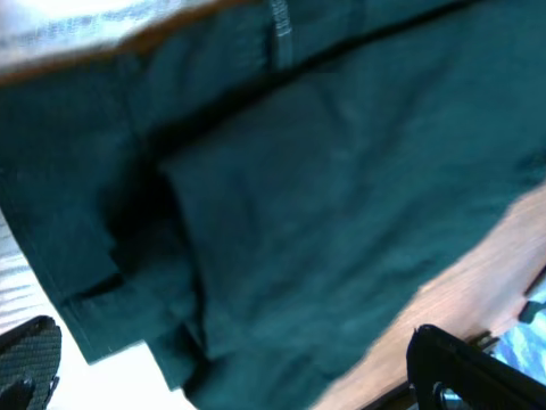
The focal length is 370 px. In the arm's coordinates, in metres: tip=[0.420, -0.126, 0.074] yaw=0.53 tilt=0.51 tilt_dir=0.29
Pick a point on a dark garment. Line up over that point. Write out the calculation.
Dark garment: pixel (156, 180)
Going straight down, the gripper lands at: (146, 198)
Gap right in the picture ≈ 0.005 m
Gap up in the picture ≈ 0.007 m
Picture right, in the arm's axes = (cos(yaw), sin(yaw)) = (cos(0.53), sin(0.53)) = (0.863, 0.506)
Picture up, in the arm's axes = (-sin(yaw), cos(yaw)) = (-0.506, 0.863)
Move = gap right × picture right + gap up × picture up = 0.005 × (0.863, 0.506) + 0.007 × (-0.506, 0.863) = (0.001, 0.009) m
Target = tip + move = (0.420, -0.126) + (0.001, 0.009) = (0.421, -0.117) m
Length of the move = √(0.001² + 0.009²) = 0.009 m
Already lined up (within 0.02 m)? 0.009 < 0.02, so yes
